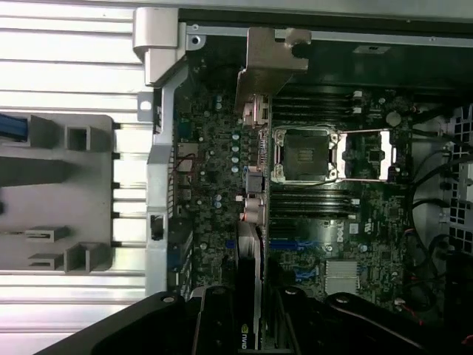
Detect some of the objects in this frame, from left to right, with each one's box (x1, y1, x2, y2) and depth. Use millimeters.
1. blue plastic part: [167, 250, 181, 270]; 263 mm
2. green motherboard: [175, 75, 414, 308]; 382 mm
3. blue plastic part: [177, 121, 193, 140]; 364 mm
4. CPU socket: [271, 126, 396, 185]; 376 mm
5. blue plastic part: [295, 268, 316, 282]; 377 mm
6. silver heatsink: [325, 261, 358, 295]; 380 mm
7. black cable: [403, 281, 438, 312]; 377 mm
8. black cable: [403, 273, 446, 288]; 381 mm
9. black cable: [412, 129, 473, 152]; 369 mm
10. black cable: [412, 198, 450, 209]; 396 mm
11. black cable: [412, 101, 463, 125]; 393 mm
12. black cable: [412, 231, 438, 277]; 379 mm
13. black cable: [428, 234, 450, 257]; 396 mm

